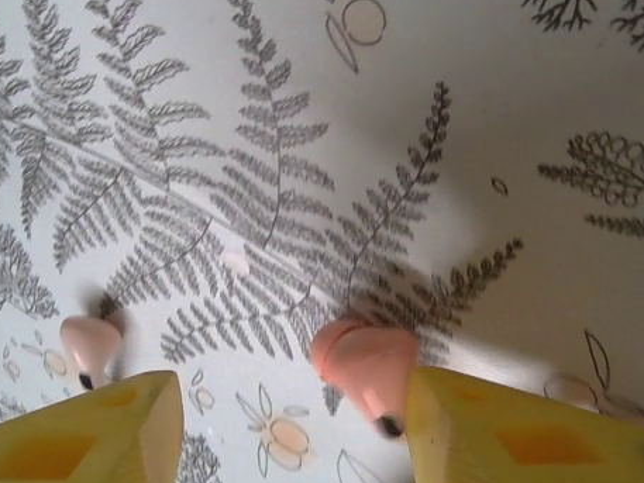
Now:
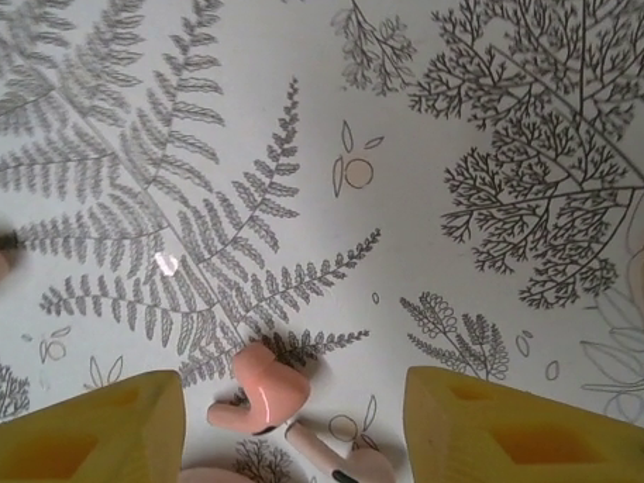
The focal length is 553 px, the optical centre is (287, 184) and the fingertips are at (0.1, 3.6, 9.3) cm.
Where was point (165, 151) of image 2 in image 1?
[158, 136]
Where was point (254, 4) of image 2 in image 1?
out of view
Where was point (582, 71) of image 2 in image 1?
out of view
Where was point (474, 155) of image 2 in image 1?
out of view
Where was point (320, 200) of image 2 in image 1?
[341, 90]
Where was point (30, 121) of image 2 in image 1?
[51, 178]
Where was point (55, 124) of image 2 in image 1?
[67, 168]
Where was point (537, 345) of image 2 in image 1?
out of view
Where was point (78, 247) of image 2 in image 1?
[156, 283]
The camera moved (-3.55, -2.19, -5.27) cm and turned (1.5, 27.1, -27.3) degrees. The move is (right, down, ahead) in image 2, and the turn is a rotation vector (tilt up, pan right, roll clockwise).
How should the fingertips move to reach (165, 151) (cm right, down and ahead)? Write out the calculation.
In image 1: (158, 136)
Lens distortion: small
Without the rotation = (158, 136) rotated by (-1.5, -27.1, 27.3) degrees = (-119, 1)
Disparity in x = -119 - 165 = -284 px
Pixels from centre = -119 - 287 = -406 px
Depth = (focal length * move right - pixels from centre * move ahead) / disparity = (553 * (-3.55) - (-406) * (-5.27)) / (-284) = (-1963.15 - 2139.62) / (-284) = -4102.77 / (-284) = 14.4 cm
Right of the camera = (x - centre x) * depth / focal length = (165 - 287) * 14.4 / 553 = -3.2 cm
Down from the camera = (y - centre y) * depth / focal length = (151 - 184) * 14.4 / 553 = -0.9 cm
Offset = (right, down, depth) - fingertips = (-3.2, -0.9, 14.4) - (0.1, 3.6, 9.3) = (-3.3, -4.5, 5.1) cm
If I closed now, would that point be between the fingertips? no
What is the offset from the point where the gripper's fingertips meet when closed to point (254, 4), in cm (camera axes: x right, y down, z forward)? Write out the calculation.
In image 1: out of view, so can't triangulate
Depth by eye ~ 13.3 cm
Right of the camera = (x - centre x) * depth / focal length = (254 - 287) * 13.3 / 553 = -0.8 cm
Down from the camera = (y - centre y) * depth / focal length = (4 - 184) * 13.3 / 553 = -4.3 cm
Offset = (right, down, depth) - fingertips = (-0.8, -4.3, 13.3) - (0.1, 3.6, 9.3) = (-0.9, -7.9, 4.0) cm
If I closed now, would that point be between the fingertips? no
